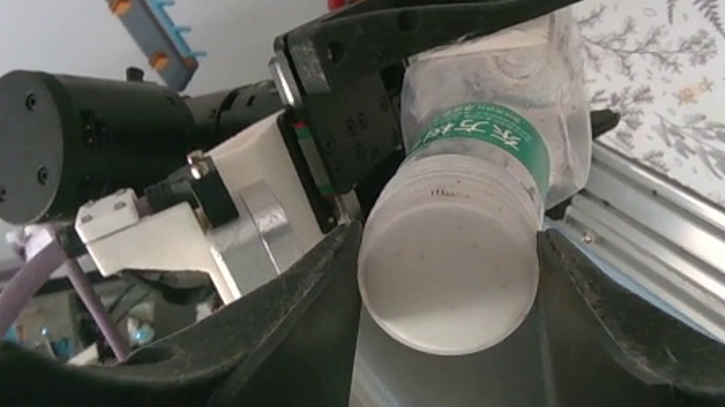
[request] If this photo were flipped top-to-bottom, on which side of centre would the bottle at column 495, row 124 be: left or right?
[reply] right
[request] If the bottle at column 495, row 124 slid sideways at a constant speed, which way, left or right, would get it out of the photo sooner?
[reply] right
